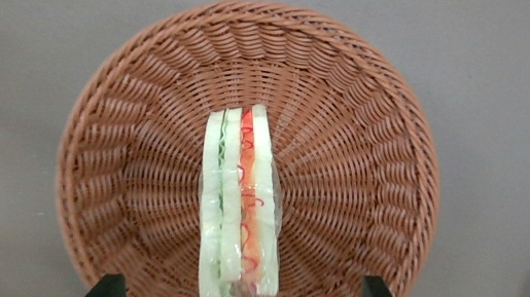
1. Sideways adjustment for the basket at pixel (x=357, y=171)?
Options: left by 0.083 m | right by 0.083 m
right by 0.083 m
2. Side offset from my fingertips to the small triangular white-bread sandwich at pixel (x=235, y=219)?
Left by 0.014 m.
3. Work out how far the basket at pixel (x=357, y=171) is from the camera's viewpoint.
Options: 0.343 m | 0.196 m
0.343 m
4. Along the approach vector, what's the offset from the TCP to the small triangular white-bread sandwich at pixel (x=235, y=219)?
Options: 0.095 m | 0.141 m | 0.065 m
0.095 m
